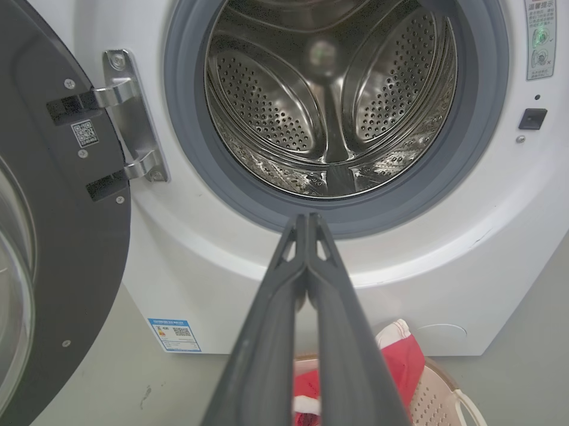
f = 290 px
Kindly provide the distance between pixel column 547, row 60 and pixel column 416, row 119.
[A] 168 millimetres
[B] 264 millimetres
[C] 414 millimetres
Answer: C
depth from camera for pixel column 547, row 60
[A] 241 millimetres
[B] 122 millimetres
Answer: A
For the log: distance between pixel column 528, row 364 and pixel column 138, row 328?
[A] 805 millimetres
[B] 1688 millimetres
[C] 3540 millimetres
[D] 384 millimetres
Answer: A
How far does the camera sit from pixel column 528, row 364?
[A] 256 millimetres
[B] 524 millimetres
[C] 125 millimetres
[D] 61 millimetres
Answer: B
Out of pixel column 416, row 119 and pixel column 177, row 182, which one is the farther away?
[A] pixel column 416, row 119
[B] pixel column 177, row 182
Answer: A
